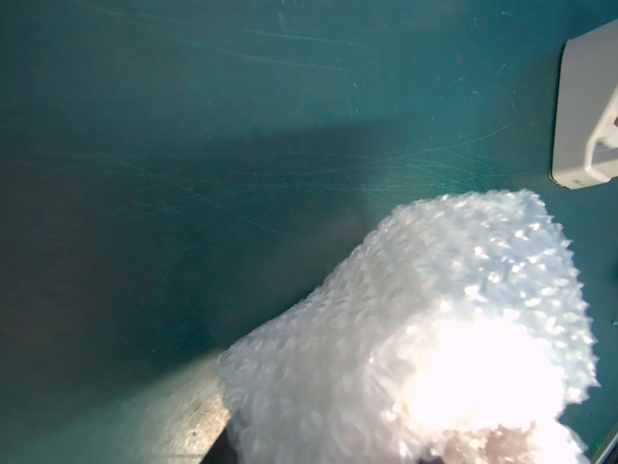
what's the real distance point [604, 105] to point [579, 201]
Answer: 82 mm.
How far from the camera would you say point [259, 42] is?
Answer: 121 mm.
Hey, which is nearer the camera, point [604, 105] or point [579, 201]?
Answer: Point [604, 105].
